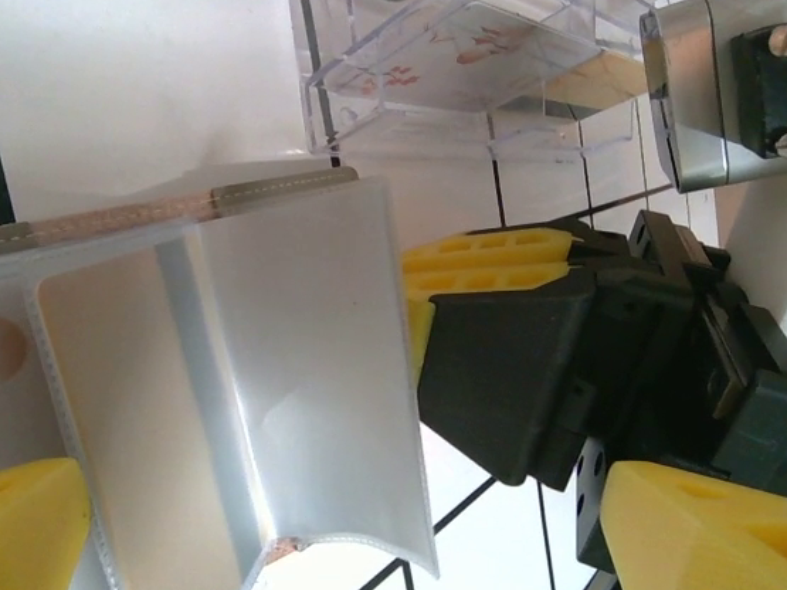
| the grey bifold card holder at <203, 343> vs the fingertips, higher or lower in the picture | higher |
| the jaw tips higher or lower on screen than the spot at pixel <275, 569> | higher |
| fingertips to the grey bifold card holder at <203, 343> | 6.1 centimeters |
